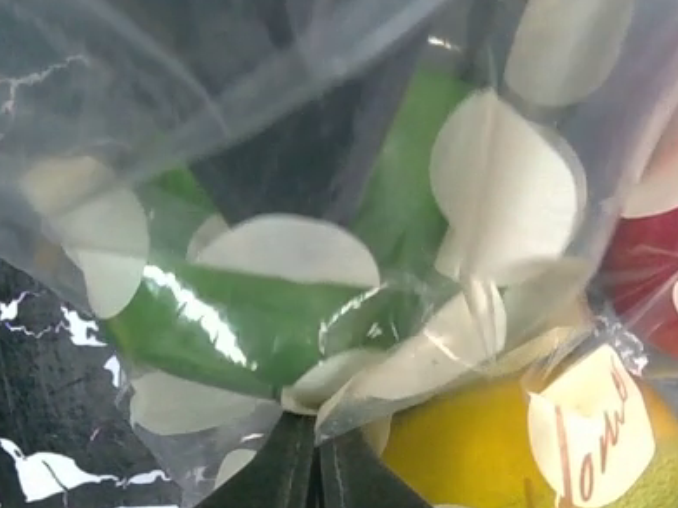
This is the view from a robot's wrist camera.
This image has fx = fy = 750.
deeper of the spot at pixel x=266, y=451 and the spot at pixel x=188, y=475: the spot at pixel x=188, y=475
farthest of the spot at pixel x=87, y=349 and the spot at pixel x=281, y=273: the spot at pixel x=87, y=349
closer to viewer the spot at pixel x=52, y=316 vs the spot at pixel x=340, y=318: the spot at pixel x=340, y=318
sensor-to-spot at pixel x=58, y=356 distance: 19.6 centimetres
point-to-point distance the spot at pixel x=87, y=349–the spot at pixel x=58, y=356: 0.8 centimetres
